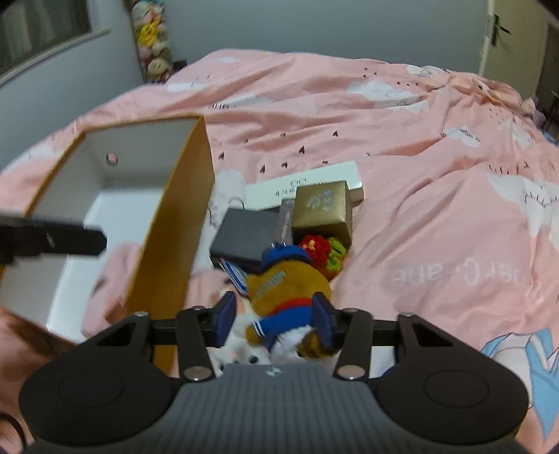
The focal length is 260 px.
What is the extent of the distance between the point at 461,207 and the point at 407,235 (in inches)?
3.08

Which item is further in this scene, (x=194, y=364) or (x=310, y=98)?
(x=310, y=98)

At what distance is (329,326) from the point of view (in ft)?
0.320

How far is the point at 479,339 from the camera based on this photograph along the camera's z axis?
0.133 m

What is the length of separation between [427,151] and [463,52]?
5.907 ft

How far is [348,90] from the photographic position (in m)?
0.562

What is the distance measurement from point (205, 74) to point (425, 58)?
1652 millimetres

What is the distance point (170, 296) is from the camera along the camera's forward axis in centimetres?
25.3

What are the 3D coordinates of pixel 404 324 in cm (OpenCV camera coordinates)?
(4.5, 3.1, 8.1)

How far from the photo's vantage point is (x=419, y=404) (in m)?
0.042

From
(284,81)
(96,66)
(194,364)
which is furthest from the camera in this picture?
(96,66)

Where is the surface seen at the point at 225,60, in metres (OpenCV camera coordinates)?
(-0.204, -0.717, 0.889)

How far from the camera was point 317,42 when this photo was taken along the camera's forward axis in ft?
4.959

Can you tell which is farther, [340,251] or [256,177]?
[256,177]

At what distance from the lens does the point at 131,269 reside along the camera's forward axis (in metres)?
0.227

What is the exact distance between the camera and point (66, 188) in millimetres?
300

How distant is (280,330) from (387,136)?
1.418 feet

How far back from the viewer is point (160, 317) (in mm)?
228

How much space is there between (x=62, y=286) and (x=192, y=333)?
359mm

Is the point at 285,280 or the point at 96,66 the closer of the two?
the point at 285,280

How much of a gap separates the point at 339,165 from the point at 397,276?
0.593ft

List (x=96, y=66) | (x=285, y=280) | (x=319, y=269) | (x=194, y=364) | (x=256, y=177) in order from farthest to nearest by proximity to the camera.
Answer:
(x=96, y=66), (x=256, y=177), (x=319, y=269), (x=285, y=280), (x=194, y=364)

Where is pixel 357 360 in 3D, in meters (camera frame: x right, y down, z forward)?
(0.023, 0.034, 0.064)
